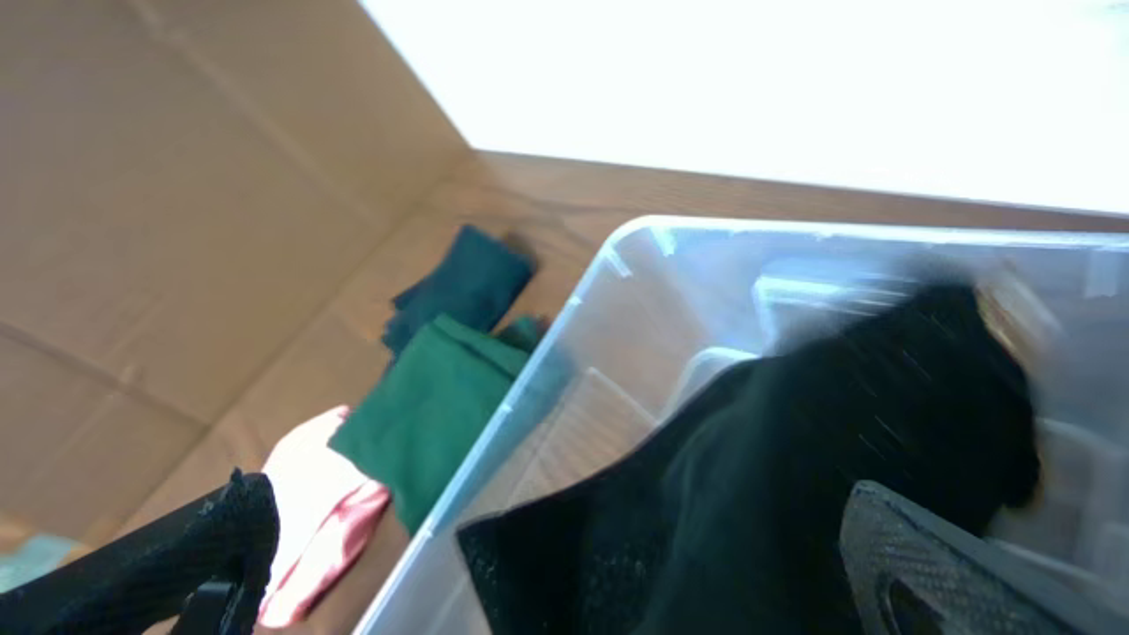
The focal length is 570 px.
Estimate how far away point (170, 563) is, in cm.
6.9
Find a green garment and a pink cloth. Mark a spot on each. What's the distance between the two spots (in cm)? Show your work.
Green garment: at (406, 438), depth ≈ 48.0 cm
Pink cloth: at (330, 501), depth ≈ 50.9 cm
Offset in the image plane ≈ 9.9 cm
Depth offset = 50.9 − 48.0 = 2.9 cm
Straight-line distance = √(offset in the image plane² + depth offset²) = √(9.9² + 2.9²) = 10.3 cm
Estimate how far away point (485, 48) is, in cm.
68.1
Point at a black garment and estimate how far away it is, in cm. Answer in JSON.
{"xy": [879, 387], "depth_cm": 25.2}
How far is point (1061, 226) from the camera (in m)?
0.363
